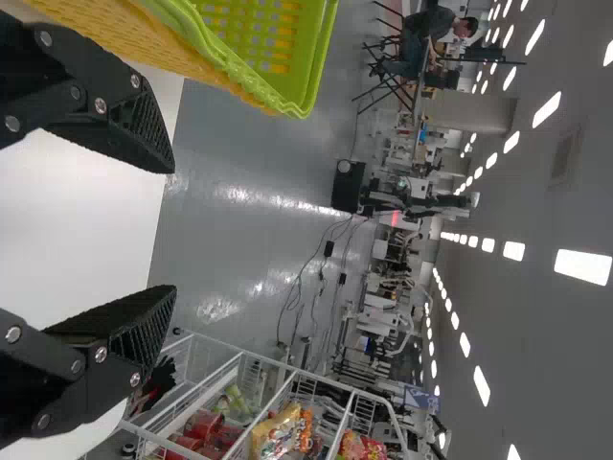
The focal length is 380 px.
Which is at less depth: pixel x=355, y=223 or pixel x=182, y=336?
pixel x=182, y=336
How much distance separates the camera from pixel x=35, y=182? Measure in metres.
0.35
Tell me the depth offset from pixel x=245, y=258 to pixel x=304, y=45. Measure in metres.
-2.18
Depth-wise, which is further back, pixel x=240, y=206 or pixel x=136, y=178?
pixel x=240, y=206
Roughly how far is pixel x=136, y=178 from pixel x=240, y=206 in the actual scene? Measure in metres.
1.87
